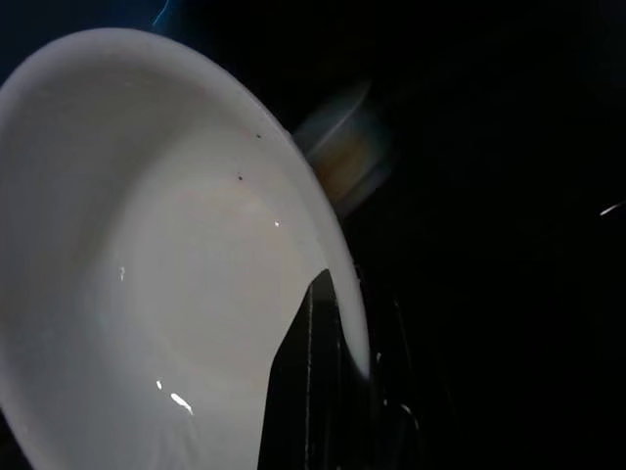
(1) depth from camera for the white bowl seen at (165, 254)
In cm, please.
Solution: It's 14.0 centimetres away.
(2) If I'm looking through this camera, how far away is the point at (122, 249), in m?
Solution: It's 0.148 metres away.
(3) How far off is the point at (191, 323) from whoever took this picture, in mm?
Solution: About 141 millimetres from the camera.
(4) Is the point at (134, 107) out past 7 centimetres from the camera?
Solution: Yes.
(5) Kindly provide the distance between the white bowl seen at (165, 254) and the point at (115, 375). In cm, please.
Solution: Estimated: 5.2 centimetres.
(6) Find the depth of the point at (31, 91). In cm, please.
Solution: Looks like 10.1 centimetres.
